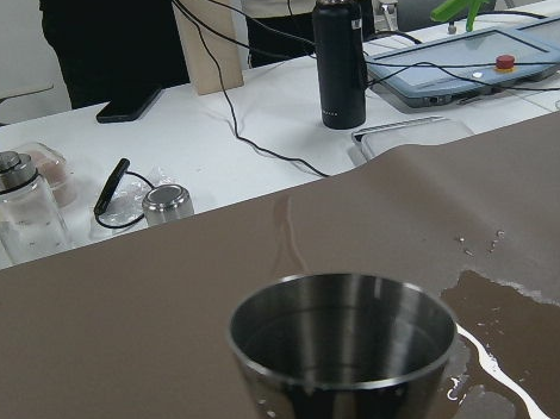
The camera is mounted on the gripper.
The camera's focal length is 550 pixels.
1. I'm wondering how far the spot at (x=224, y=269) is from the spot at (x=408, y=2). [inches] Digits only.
78.5
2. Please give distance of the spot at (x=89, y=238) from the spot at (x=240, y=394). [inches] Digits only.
16.6
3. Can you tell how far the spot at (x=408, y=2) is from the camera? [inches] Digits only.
84.9
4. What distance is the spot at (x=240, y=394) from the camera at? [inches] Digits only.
13.1
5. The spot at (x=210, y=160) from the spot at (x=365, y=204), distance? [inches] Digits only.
15.7
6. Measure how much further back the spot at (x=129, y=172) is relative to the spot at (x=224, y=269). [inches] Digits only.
14.8
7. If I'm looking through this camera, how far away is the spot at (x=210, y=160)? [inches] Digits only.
32.9
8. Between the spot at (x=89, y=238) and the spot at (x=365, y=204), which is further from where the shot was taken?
spot at (x=89, y=238)
